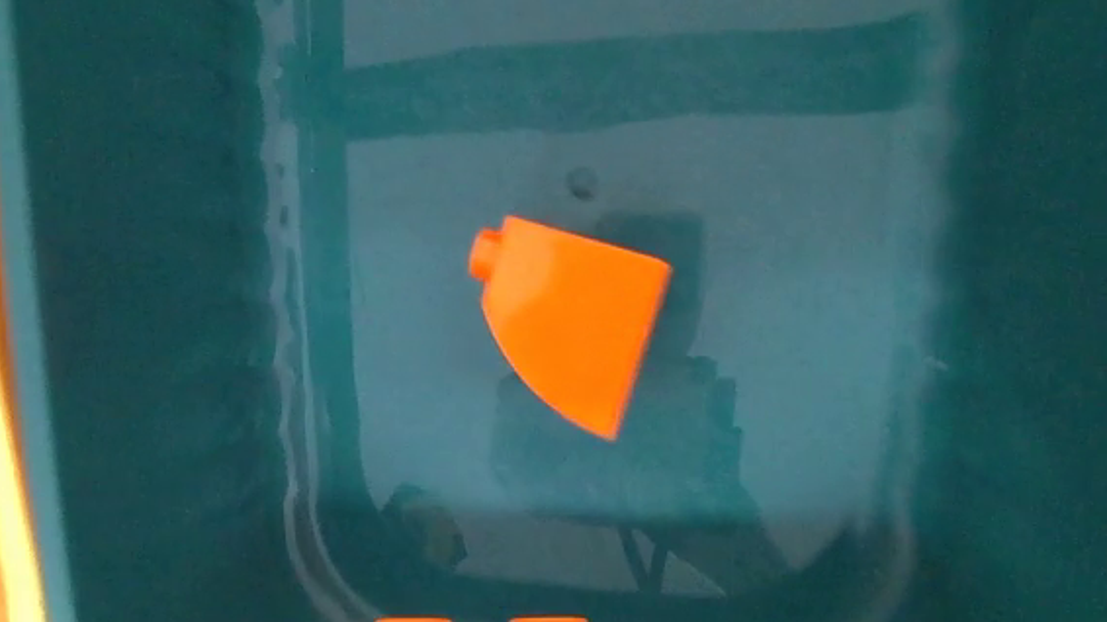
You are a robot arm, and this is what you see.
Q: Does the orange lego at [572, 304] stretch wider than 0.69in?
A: Yes.
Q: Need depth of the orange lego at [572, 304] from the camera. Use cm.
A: 13.0cm.
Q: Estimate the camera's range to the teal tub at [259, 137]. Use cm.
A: 16.2cm.
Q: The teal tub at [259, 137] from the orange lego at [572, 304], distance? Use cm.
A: 8.1cm.
